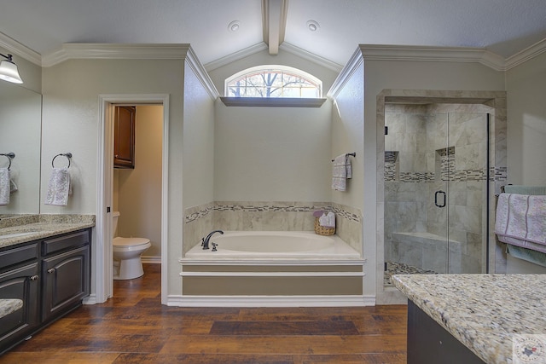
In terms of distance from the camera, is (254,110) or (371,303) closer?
(371,303)

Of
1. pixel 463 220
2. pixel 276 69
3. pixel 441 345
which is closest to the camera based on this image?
pixel 441 345

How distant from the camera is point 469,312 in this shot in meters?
0.65

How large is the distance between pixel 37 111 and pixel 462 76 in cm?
413

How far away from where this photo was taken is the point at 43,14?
7.25 ft

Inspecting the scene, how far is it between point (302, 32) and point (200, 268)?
293 cm

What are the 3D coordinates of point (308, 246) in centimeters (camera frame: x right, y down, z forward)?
(44, 80, 331)

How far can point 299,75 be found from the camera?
383cm

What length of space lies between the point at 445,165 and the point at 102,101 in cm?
392

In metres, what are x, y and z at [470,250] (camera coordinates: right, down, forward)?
(2.18, 0.75, 2.95)

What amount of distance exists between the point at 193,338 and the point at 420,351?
168 cm

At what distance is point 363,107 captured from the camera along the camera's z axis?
256 centimetres

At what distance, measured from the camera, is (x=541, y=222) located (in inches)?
85.9

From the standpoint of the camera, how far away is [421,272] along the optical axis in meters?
3.38

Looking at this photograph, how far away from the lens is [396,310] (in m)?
2.41

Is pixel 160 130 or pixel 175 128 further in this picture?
pixel 160 130

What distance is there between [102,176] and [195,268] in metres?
1.24

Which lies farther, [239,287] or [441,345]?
[239,287]

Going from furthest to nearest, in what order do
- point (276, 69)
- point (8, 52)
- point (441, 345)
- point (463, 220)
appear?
point (276, 69) > point (463, 220) > point (8, 52) > point (441, 345)

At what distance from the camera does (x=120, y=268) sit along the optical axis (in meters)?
3.20

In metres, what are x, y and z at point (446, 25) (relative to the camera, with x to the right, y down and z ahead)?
(1.59, -1.44, 2.44)

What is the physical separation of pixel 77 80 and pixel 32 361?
2.32 meters

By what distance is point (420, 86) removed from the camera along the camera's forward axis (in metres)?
2.61
